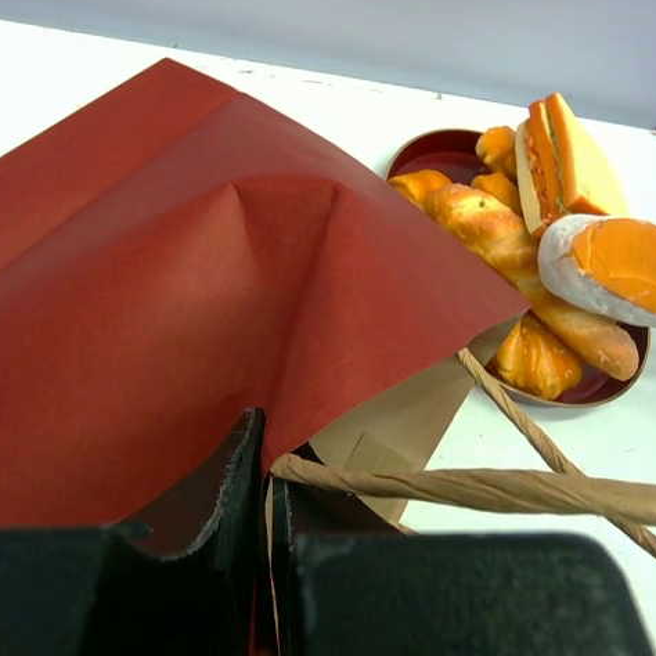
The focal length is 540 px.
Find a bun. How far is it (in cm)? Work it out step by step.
Location: (471, 213)
Edges: (445, 188), (636, 369)
Span in the image = sqrt((636 - 445)^2 + (369 - 188)^2) = 263 px
True span: about 21.1 cm
Depth = focal length * true span / span in the image = 540 * 21.1 / 263 = 43.3 cm
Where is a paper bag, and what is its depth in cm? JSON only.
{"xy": [176, 262], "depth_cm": 17.5}
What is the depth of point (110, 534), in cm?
3.3
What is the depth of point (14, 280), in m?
0.21
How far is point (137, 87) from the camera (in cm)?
30.3
